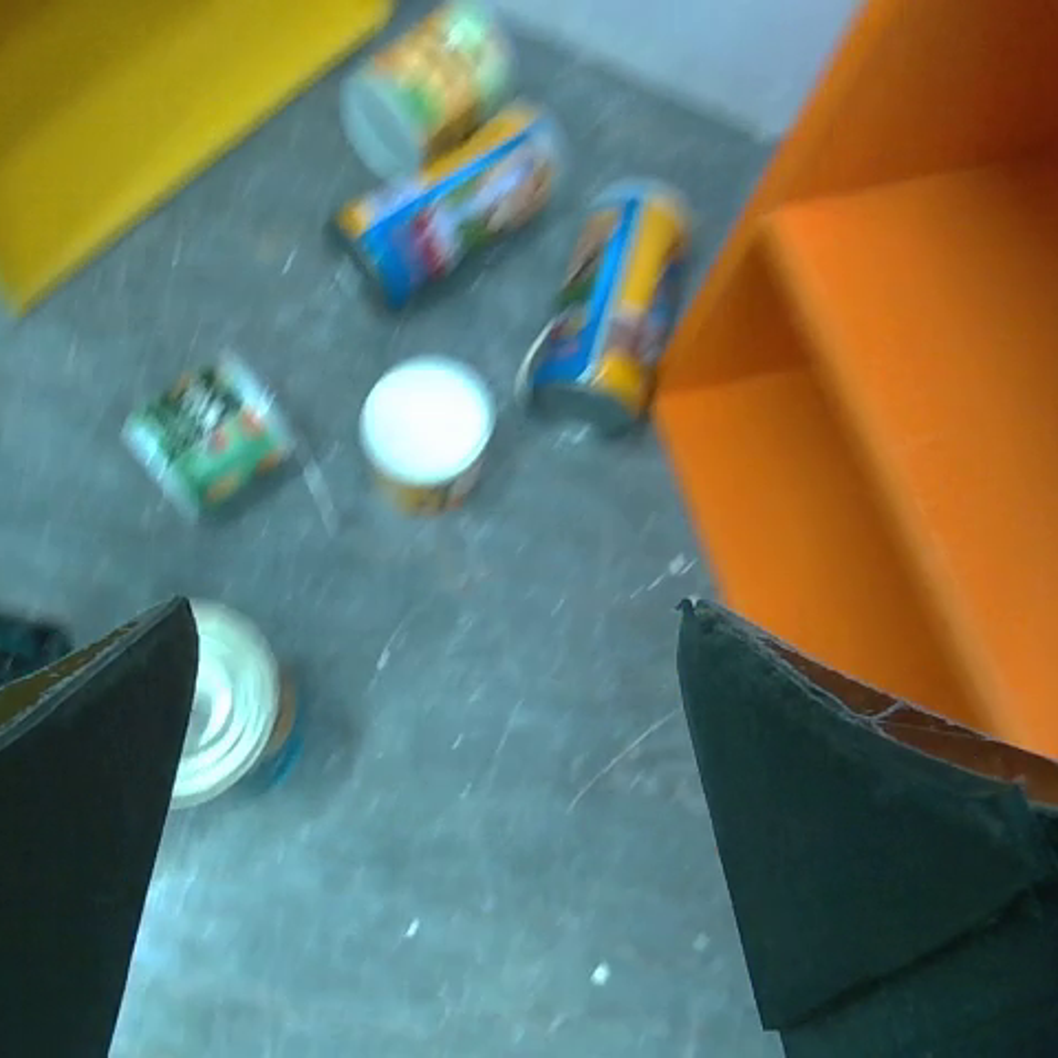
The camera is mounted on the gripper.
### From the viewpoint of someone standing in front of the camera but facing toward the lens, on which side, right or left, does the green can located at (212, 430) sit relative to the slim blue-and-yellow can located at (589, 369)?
right

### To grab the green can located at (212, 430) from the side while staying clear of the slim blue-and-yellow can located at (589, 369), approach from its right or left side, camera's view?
left

